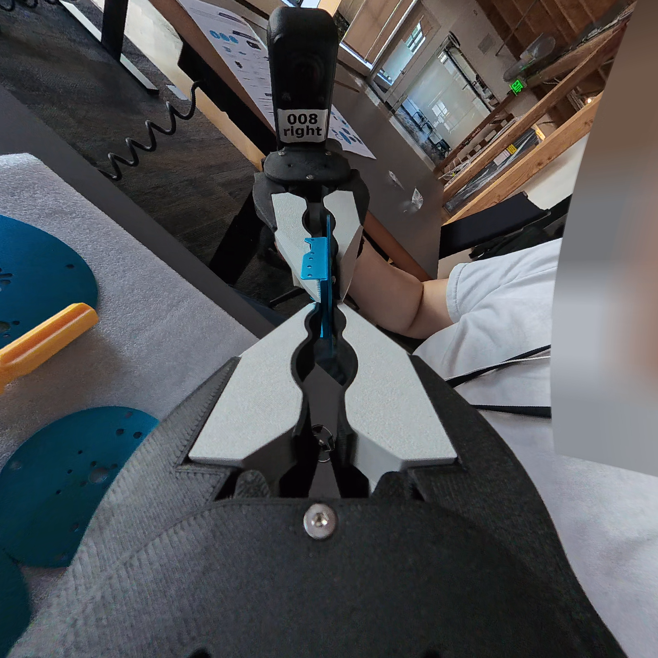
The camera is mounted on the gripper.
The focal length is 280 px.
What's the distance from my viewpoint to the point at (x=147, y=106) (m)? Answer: 1.49
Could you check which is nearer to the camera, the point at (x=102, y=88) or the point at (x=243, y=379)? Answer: point at (x=243, y=379)
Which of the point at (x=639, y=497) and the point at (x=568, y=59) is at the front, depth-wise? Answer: point at (x=639, y=497)
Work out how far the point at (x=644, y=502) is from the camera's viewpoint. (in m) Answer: 0.18
